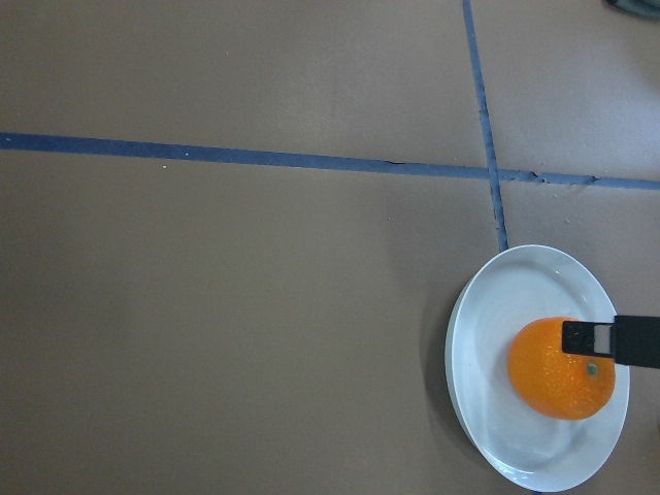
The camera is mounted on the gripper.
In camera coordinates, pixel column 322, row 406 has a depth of 316 millimetres.
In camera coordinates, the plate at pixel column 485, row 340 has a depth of 377 millimetres.
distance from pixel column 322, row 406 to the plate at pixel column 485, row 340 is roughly 144 millimetres
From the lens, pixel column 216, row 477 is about 282 millimetres away.
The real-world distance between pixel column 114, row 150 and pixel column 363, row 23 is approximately 222 millimetres.
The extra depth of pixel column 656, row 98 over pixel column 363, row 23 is 150 millimetres.
